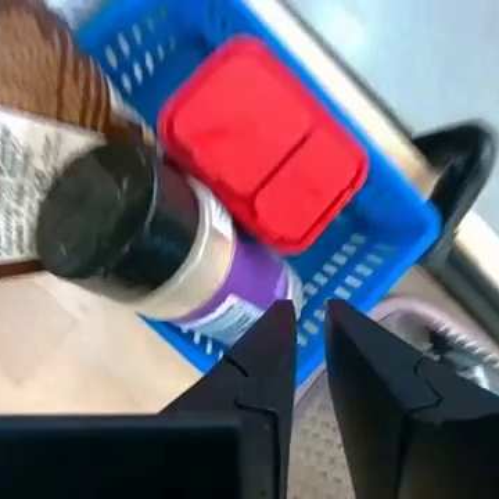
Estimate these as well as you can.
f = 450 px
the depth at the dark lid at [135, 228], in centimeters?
Roughly 11.5cm.
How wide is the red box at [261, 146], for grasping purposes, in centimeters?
It measures about 4.6cm.
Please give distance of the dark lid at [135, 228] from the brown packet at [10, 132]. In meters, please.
It comes to 0.037m.
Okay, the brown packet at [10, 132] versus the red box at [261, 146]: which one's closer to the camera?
The brown packet, I think.
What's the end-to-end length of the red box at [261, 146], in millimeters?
Roughly 65mm at its longest.
